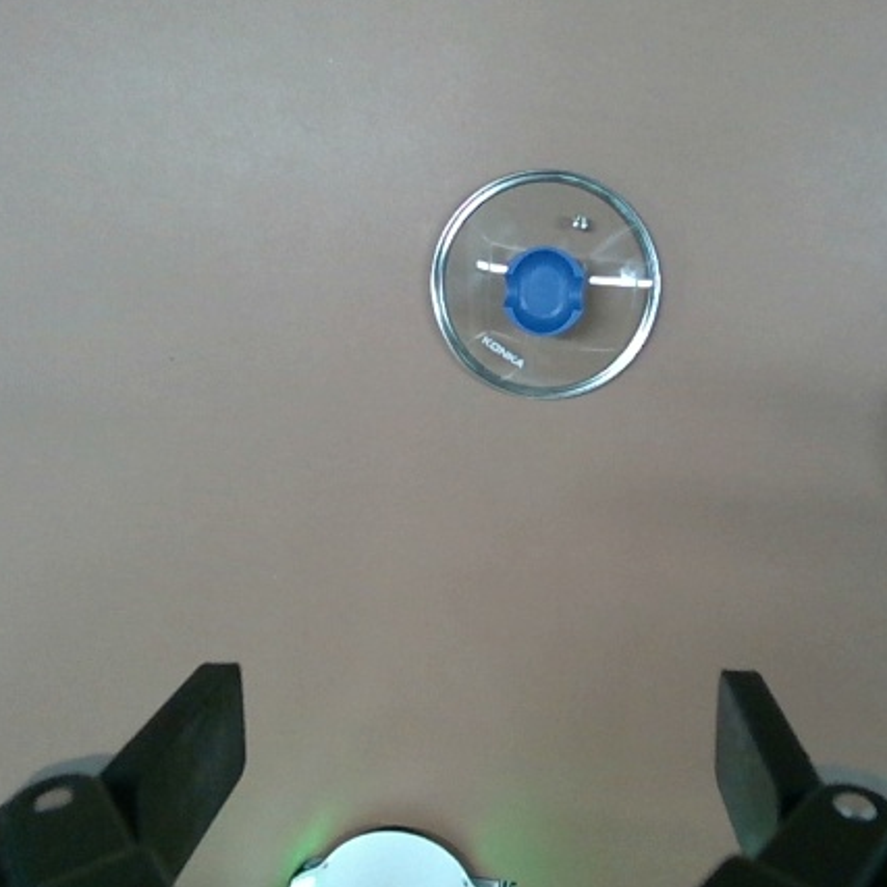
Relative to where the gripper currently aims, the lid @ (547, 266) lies 20 mm right and 128 mm up.
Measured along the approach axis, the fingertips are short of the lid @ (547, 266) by 409 mm.
